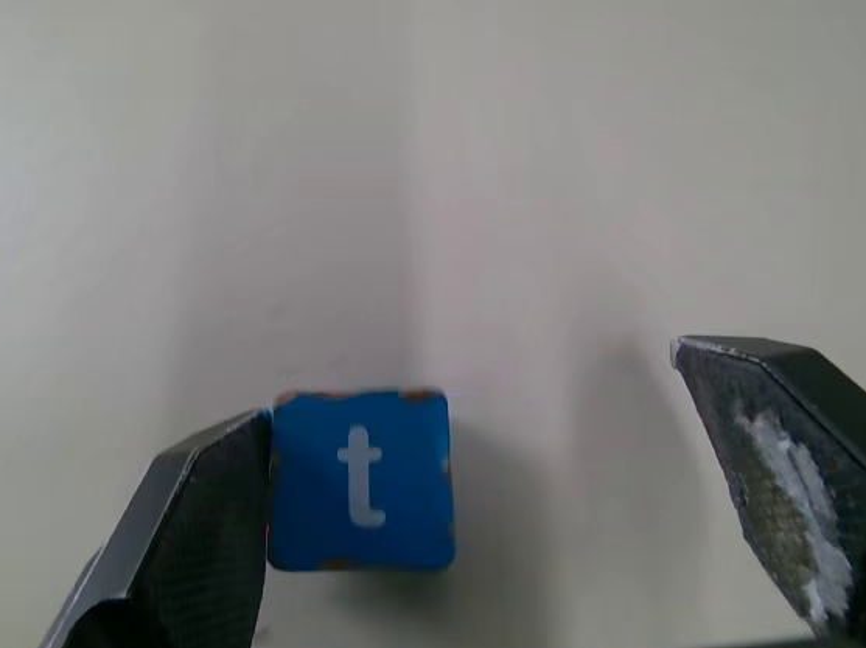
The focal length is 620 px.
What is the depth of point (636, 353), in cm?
12.0
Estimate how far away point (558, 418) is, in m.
0.116
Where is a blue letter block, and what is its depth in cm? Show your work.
Pixel: (361, 459)
Endpoints: (274, 480), (450, 480)
Size in the image = 450 - 274 = 176 px
Real size: about 2.8 cm
Distance from the camera = focal length * real size / size in the image = 620 * 2.8 / 176 = 9.9 cm
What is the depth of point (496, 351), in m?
0.121
